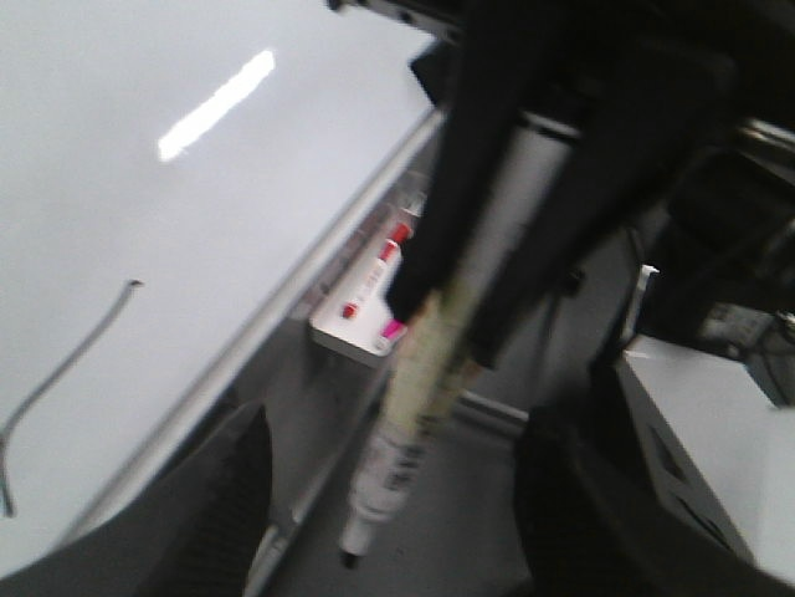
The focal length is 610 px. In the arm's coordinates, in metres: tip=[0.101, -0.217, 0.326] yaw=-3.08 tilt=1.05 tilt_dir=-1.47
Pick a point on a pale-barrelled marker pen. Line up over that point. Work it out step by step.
Pale-barrelled marker pen: at (404, 437)
Going straight down, the gripper lands at: (401, 521)
Gap right in the image ≈ 0.001 m
Gap up in the image ≈ 0.013 m
Image right, in the arm's axes = (cos(yaw), sin(yaw)) = (cos(-3.08), sin(-3.08)) = (-0.998, -0.062)
Image up, in the arm's axes = (-sin(yaw), cos(yaw)) = (0.062, -0.998)
Move = gap right × image right + gap up × image up = 0.001 × (-0.998, -0.062) + 0.013 × (0.062, -0.998) = (0.000, -0.013) m
Goal = tip + move = (0.101, -0.217) + (0.000, -0.013) = (0.101, -0.230) m
Length of the move = √(0.000² + (-0.013)²) = 0.013 m
Lined up before moving (within 0.02 m)? 0.013 < 0.02, so yes
